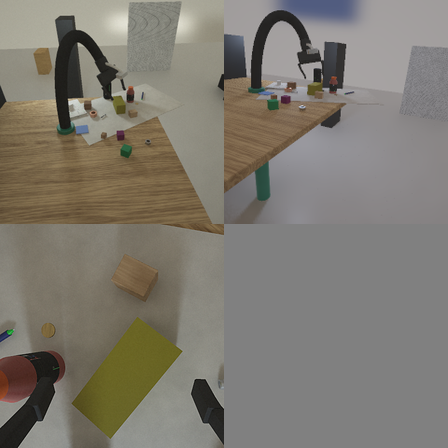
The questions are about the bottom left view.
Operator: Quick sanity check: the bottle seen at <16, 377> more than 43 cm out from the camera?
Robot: no
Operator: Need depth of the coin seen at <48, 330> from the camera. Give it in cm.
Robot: 25.7
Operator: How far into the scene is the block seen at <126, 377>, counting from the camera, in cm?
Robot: 17.3
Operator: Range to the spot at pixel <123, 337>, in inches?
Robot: 6.8
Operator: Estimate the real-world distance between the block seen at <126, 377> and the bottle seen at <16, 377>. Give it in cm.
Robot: 10.4
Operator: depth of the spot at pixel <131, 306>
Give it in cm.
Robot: 22.9
